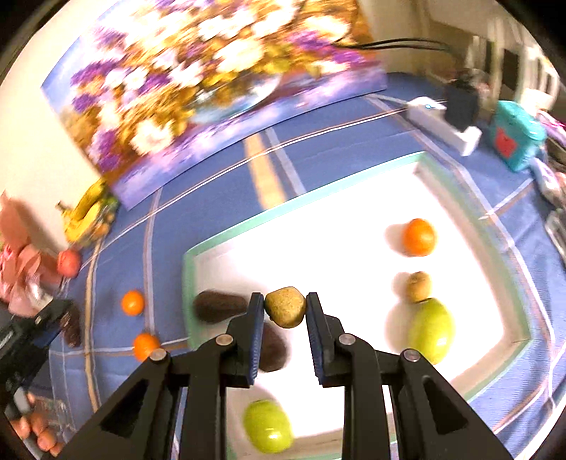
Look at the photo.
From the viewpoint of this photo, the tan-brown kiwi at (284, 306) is 12 cm away.
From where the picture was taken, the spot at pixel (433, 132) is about 23 cm away.
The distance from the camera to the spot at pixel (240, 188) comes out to 29 cm.
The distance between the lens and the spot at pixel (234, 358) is 7 cm.
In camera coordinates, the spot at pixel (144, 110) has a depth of 26 cm.
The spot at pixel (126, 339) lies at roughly 24 cm from the camera.
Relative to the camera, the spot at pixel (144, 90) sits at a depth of 24 cm.
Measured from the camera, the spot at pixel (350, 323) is 17 cm away.
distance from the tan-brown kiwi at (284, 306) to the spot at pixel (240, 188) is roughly 21 cm
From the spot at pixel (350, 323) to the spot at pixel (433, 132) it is 29 cm.
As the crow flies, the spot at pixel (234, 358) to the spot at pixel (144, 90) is 40 cm.
